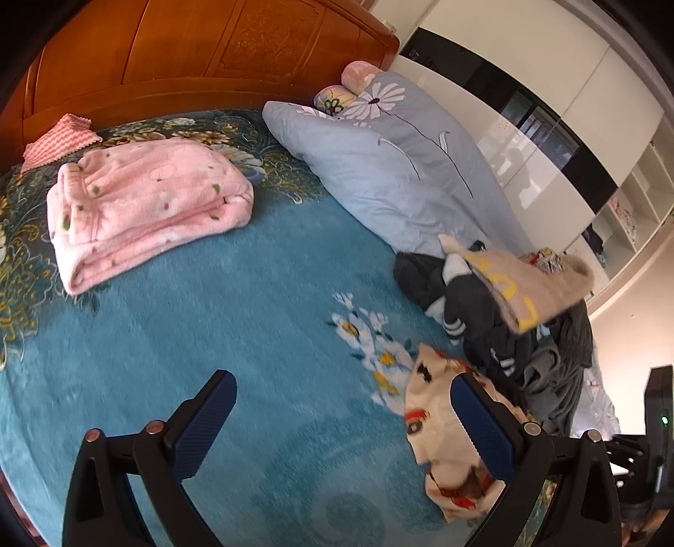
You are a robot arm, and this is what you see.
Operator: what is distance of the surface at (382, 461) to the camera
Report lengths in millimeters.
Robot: 238
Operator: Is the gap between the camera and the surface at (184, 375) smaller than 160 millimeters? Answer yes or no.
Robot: No
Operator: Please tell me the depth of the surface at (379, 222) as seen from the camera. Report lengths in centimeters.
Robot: 48.9
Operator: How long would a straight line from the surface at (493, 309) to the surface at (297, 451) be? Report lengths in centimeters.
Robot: 34.3
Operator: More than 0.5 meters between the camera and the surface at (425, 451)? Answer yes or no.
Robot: No
